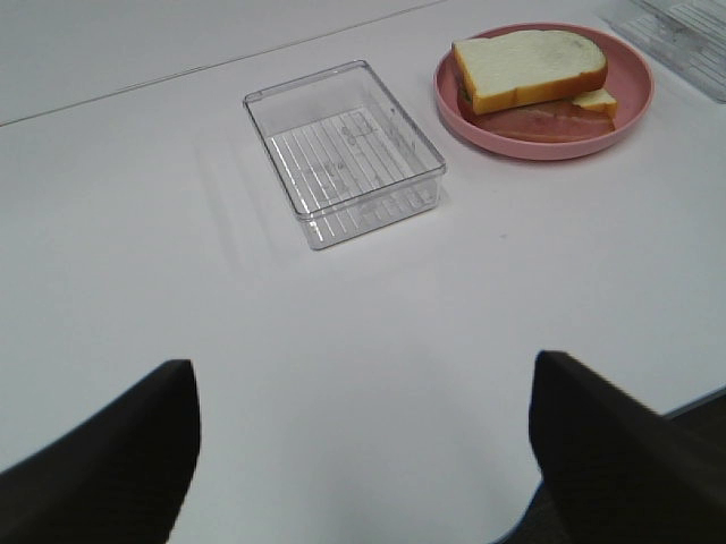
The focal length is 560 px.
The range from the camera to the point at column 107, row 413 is 93 mm.
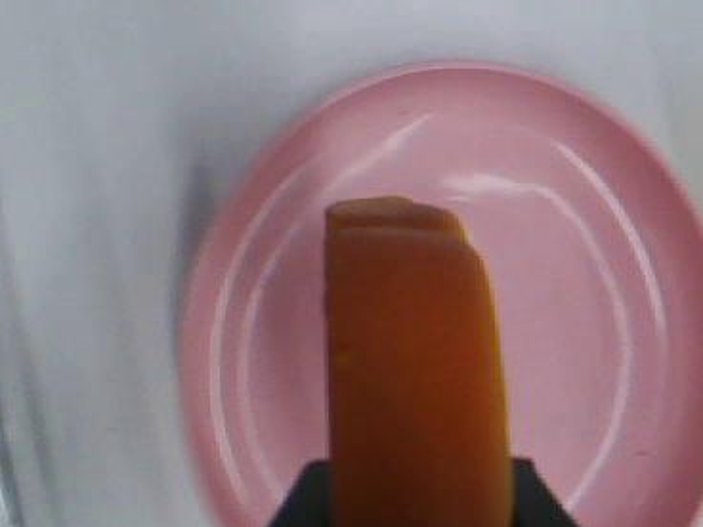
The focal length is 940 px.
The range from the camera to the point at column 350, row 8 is 353 mm.
